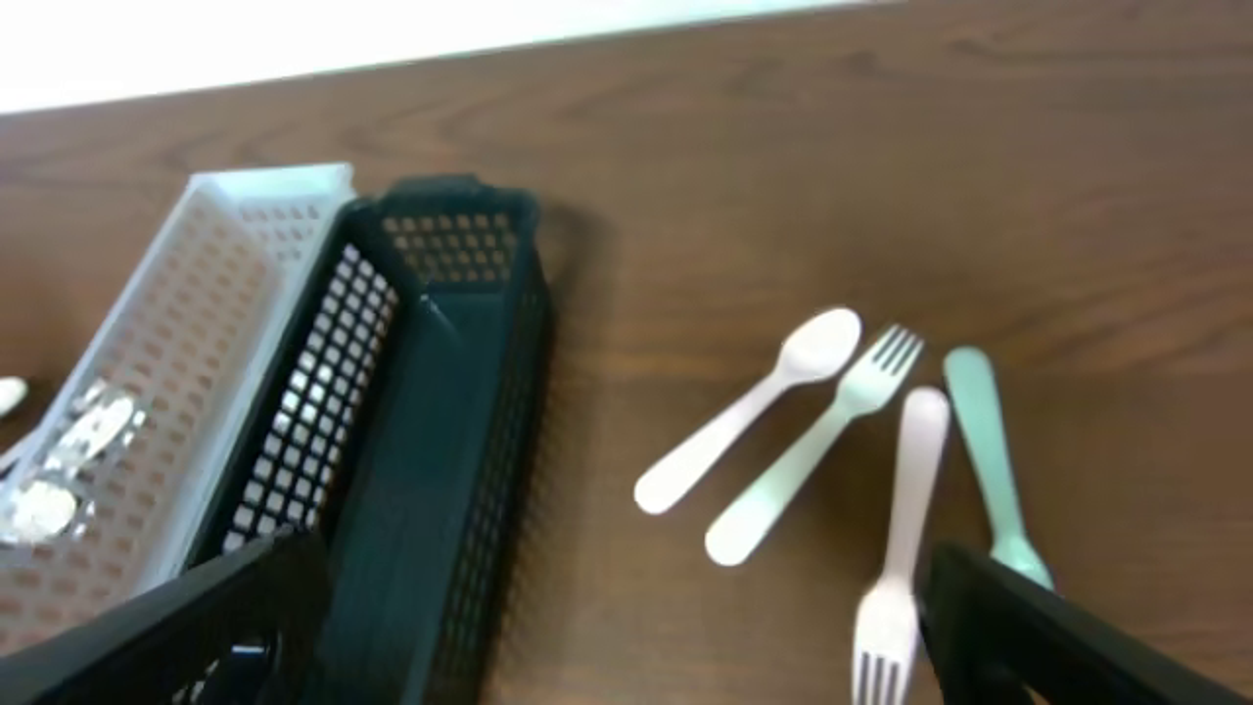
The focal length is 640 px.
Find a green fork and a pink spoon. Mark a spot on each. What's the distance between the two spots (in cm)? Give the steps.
Green fork: at (813, 449), depth ≈ 33.4 cm
Pink spoon: at (754, 410), depth ≈ 35.0 cm
Offset across the image ≈ 3.3 cm
Depth offset = 35.0 − 33.4 = 1.6 cm
Total distance = √(offset across the image² + depth offset²) = √(3.3² + 1.6²) = 3.7 cm
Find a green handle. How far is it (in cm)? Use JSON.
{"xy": [989, 461], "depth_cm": 31.1}
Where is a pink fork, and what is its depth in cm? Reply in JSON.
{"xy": [901, 517], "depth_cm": 30.9}
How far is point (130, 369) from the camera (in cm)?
36.8
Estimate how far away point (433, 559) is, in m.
0.340
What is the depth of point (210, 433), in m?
0.408
